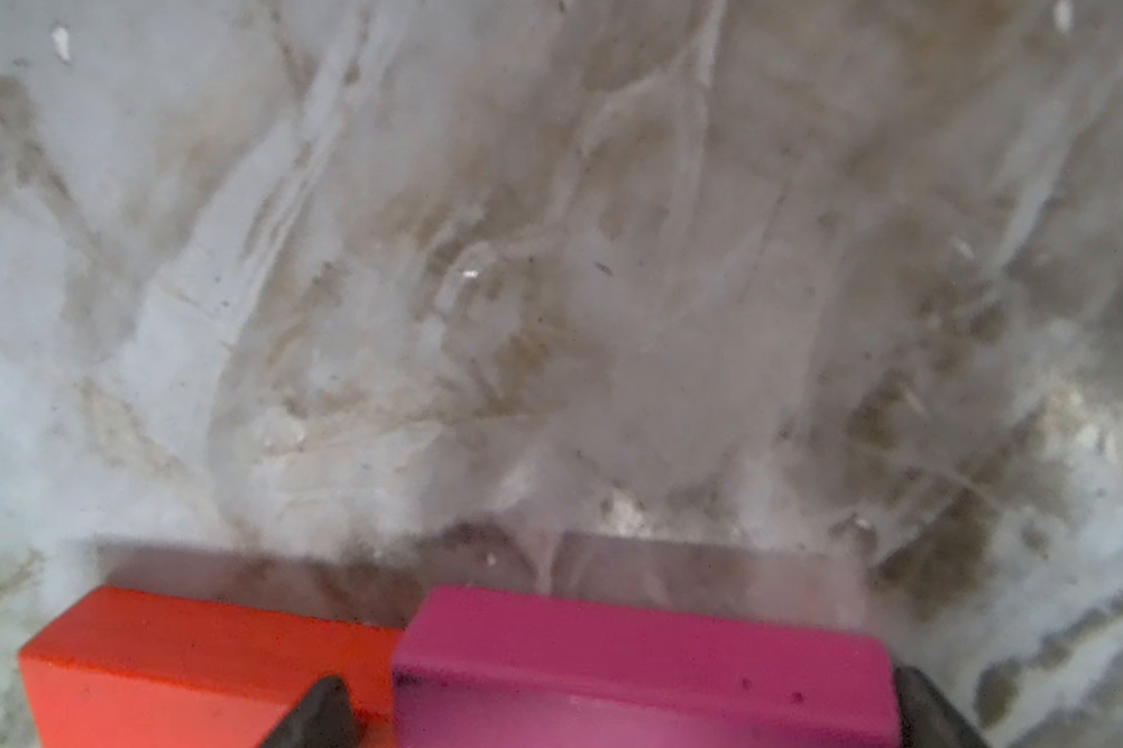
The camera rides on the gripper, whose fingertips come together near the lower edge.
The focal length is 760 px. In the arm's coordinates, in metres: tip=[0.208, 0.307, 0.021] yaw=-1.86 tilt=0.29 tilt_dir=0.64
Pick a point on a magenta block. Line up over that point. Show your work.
Magenta block: pixel (643, 735)
Spot straight below the gripper: (624, 714)
Offset right in the image ≈ 0.003 m
Offset up in the image ≈ 0.004 m
Image right, in the arm's axes = (cos(yaw), sin(yaw)) = (cos(-1.86), sin(-1.86)) = (-0.285, -0.958)
Image up, in the arm's axes = (-sin(yaw), cos(yaw)) = (0.958, -0.285)
Move = offset right × image right + offset up × image up = 0.003 × (-0.285, -0.958) + 0.004 × (0.958, -0.285) = (0.003, -0.004) m
Goal = tip + move = (0.208, 0.307) + (0.003, -0.004) = (0.211, 0.303) m
Distance to move = √(0.003² + (-0.004)²) = 0.005 m
Lined up before moving (within 0.02 m)? 0.005 < 0.02, so yes
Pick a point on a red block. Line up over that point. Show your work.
Red block: pixel (189, 699)
Spot straight below the gripper: (624, 714)
Offset right in the image ≈ -0.059 m
Offset up in the image ≈ -0.004 m
Image right, in the arm's axes = (cos(yaw), sin(yaw)) = (cos(-1.86), sin(-1.86)) = (-0.285, -0.958)
Image up, in the arm's axes = (-sin(yaw), cos(yaw)) = (0.958, -0.285)
Move = offset right × image right + offset up × image up = -0.059 × (-0.285, -0.958) + (-0.004) × (0.958, -0.285) = (0.013, 0.058) m
Goal = tip + move = (0.208, 0.307) + (0.013, 0.058) = (0.221, 0.365) m
Distance to move = √(0.013² + 0.058²) = 0.059 m
Lined up before moving (within 0.02 m)? 0.059 ≥ 0.02, so no
